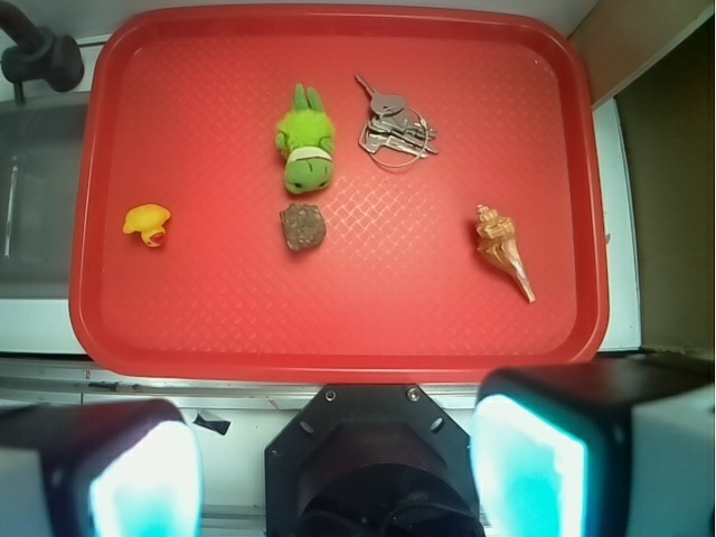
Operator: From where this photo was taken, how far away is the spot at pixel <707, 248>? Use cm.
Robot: Close to 23.3cm.
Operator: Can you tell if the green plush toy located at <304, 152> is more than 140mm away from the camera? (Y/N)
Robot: Y
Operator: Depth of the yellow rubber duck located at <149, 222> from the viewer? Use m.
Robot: Approximately 0.269m.
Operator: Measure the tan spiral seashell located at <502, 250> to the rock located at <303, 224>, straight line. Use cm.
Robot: Roughly 14.7cm in a straight line.
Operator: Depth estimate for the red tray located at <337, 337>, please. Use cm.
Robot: About 28.3cm from the camera.
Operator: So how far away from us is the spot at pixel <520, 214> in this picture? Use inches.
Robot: 11.5in, roughly.
